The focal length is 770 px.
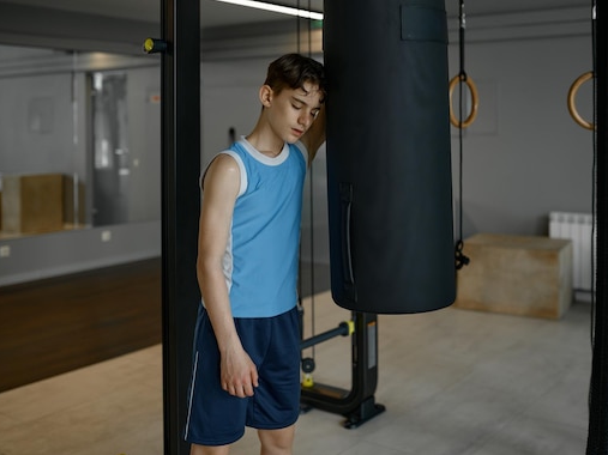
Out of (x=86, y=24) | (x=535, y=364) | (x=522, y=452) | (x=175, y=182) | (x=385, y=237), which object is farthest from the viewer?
(x=86, y=24)

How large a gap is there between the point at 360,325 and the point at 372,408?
0.42 metres

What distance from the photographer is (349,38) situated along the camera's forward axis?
1.75 m

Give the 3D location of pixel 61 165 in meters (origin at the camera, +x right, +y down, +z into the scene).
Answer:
(-2.58, -0.66, 8.32)

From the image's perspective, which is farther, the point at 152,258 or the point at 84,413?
the point at 152,258

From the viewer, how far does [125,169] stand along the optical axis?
9.03 m

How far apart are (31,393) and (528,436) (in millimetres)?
2609

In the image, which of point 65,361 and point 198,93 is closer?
point 198,93

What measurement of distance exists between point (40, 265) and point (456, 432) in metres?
5.47

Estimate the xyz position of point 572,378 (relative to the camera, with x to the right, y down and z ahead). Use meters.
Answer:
(1.53, 0.86, 4.33)

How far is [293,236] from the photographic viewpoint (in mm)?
2084

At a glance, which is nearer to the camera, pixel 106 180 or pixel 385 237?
pixel 385 237

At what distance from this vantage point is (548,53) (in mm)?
6635

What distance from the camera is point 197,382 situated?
2051 mm

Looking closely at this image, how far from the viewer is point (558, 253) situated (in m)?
5.69

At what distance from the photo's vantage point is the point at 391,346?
5.07 meters

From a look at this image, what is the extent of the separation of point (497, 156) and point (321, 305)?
7.22 feet

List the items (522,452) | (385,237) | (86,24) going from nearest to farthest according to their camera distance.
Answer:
(385,237) < (522,452) < (86,24)

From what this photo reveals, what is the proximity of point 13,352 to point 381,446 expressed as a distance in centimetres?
279

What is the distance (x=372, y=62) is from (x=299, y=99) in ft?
0.77

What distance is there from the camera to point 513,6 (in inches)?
255

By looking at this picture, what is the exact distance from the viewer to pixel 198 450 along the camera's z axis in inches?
83.7

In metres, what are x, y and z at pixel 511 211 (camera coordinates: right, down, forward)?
(1.90, -0.15, 7.01)
